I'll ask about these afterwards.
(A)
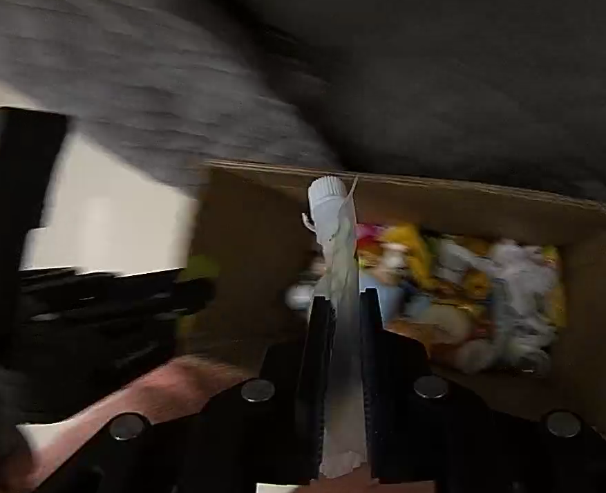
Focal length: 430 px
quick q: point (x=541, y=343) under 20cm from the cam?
Nope.
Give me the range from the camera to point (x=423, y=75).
18.7cm.
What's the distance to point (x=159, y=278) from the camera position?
15.8cm.
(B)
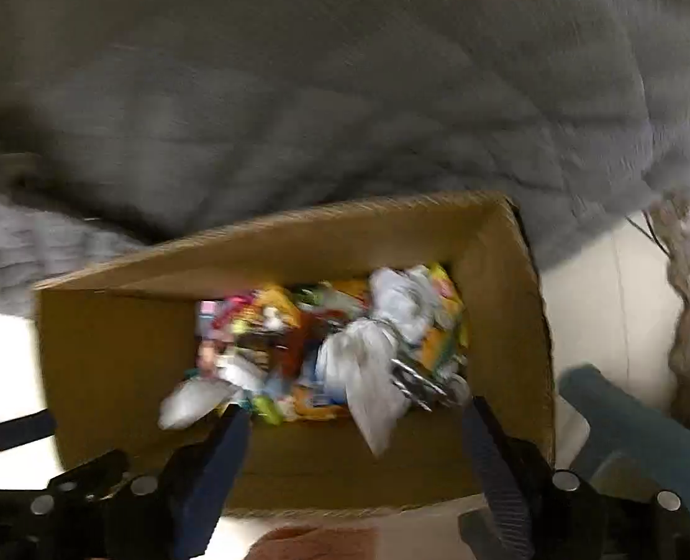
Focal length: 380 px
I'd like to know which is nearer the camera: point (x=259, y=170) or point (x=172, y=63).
Point (x=172, y=63).
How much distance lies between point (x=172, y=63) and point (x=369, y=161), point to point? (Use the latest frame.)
11.5cm.
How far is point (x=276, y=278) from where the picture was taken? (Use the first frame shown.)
54.3cm.
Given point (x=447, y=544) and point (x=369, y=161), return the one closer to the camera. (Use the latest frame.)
Point (x=369, y=161).
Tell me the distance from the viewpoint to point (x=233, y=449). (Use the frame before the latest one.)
6.6cm.
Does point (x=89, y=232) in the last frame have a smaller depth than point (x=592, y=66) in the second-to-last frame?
Nope.
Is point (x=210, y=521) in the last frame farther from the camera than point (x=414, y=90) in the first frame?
Nope.
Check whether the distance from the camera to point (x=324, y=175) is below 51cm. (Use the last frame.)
Yep.
